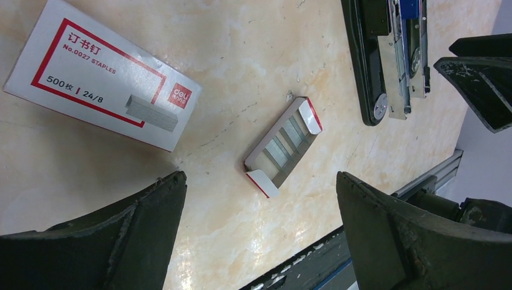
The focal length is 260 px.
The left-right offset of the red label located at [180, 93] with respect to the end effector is forty millimetres left.
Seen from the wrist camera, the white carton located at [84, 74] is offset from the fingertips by sixty-eight millimetres left.
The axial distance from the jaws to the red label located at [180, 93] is twenty-one millimetres.
